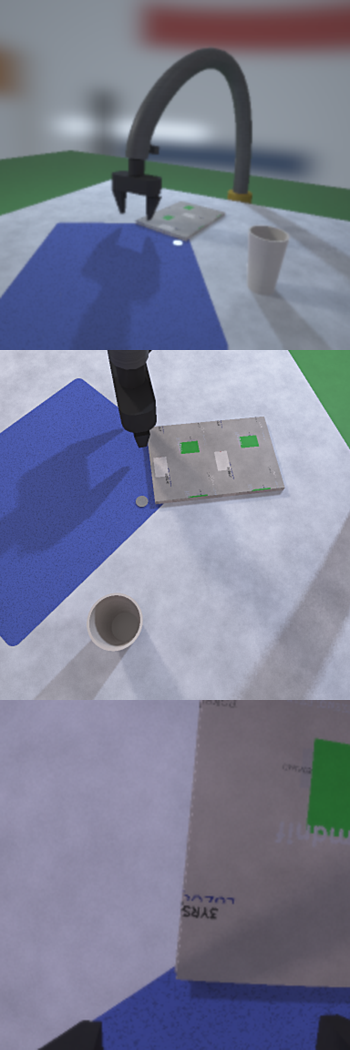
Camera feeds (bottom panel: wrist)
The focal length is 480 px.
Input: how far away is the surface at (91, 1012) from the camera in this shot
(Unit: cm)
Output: 18.6 centimetres.
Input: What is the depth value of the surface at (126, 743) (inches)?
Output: 6.8 inches.
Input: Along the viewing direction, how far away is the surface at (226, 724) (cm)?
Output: 16.4 centimetres.
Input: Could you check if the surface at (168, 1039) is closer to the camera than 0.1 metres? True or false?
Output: False.
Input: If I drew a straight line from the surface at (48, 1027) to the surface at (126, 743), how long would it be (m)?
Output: 0.116 metres.
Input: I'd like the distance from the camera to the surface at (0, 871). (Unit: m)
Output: 0.176 metres.
